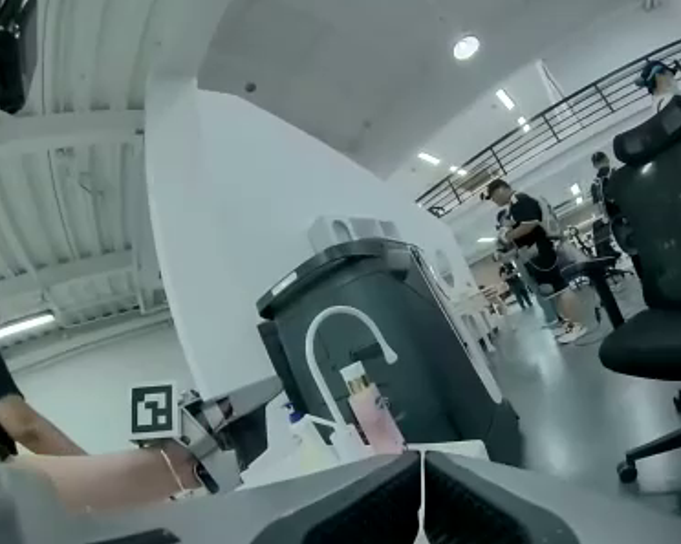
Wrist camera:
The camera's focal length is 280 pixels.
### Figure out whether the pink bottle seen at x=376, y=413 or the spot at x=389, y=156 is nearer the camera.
pink bottle seen at x=376, y=413

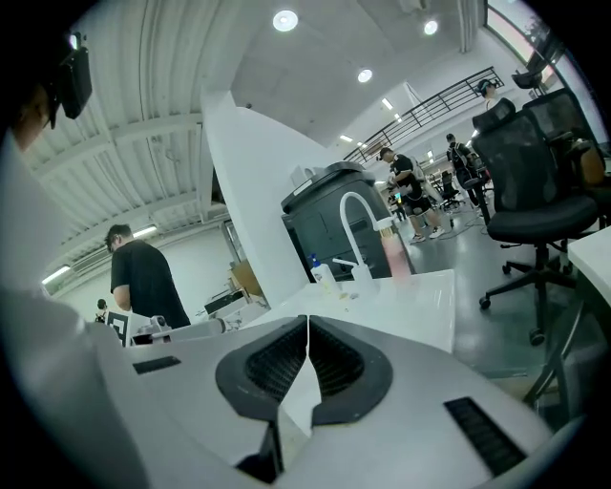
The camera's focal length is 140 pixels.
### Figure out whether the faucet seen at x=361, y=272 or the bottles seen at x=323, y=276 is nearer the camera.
faucet

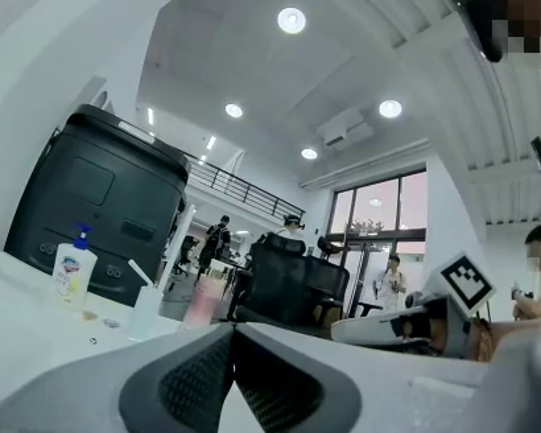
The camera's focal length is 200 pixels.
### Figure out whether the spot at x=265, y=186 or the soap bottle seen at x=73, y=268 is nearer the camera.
soap bottle seen at x=73, y=268

